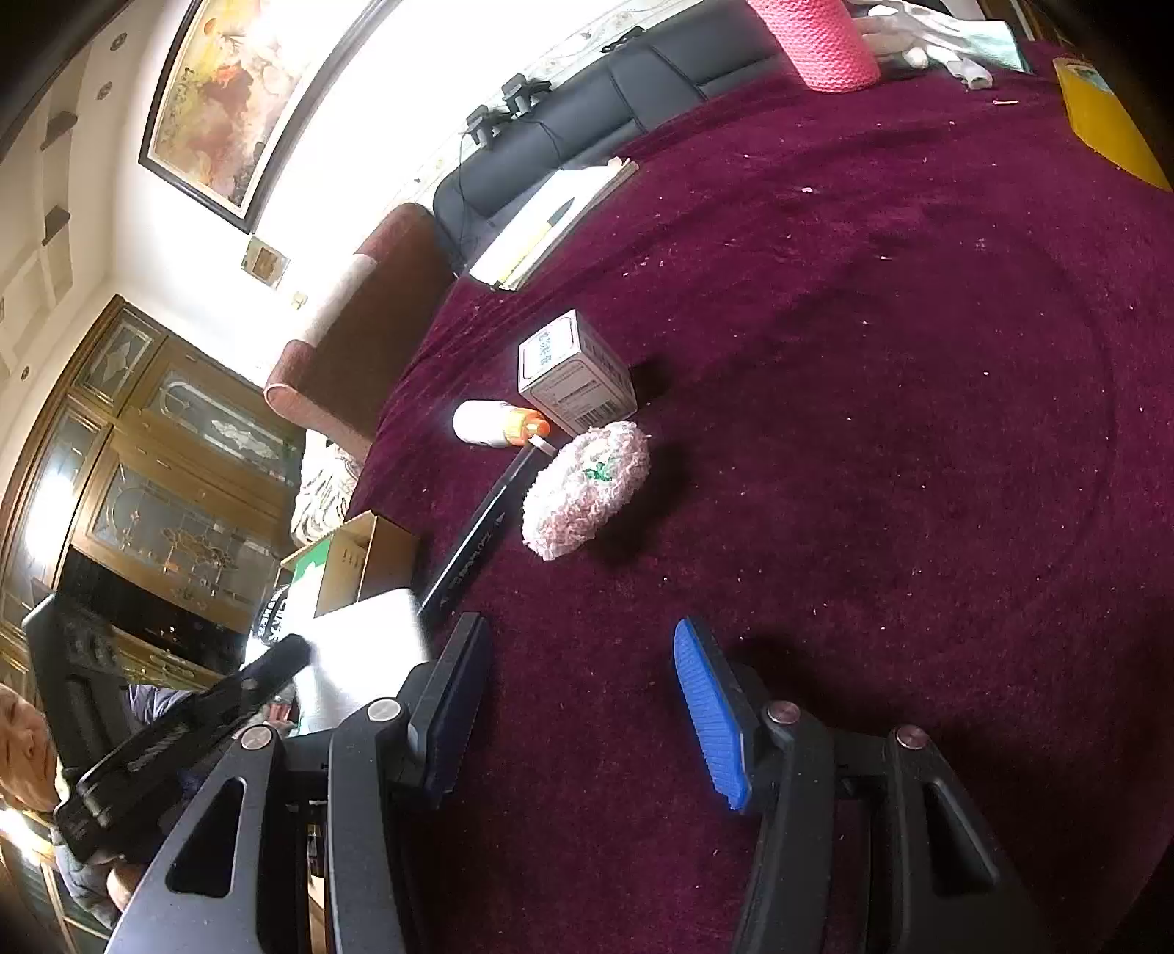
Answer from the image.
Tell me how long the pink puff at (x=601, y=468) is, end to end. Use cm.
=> 5.8
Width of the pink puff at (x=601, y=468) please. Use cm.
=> 3.0
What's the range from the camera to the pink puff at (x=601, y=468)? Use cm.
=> 15.6
